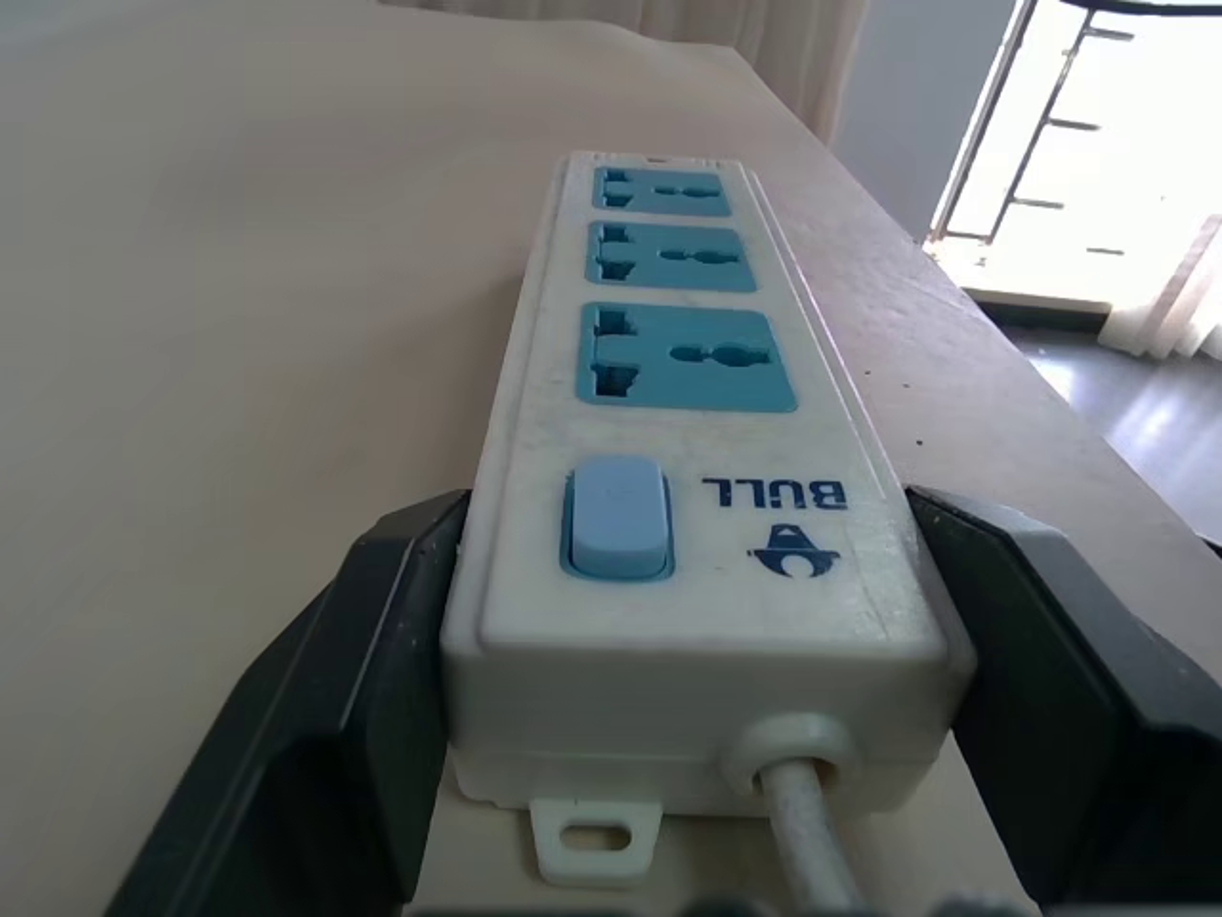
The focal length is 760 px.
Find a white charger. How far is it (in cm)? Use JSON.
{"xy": [697, 597], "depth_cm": 8.2}
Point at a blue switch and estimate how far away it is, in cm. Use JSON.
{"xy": [617, 507], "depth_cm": 8.8}
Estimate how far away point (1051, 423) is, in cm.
19.1
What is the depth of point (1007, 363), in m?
0.215
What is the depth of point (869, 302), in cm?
23.7
